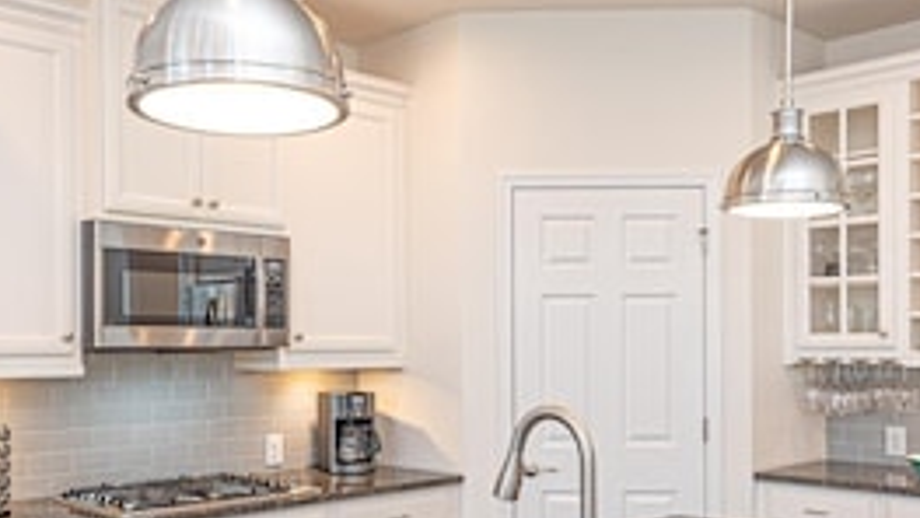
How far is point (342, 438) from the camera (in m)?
4.125
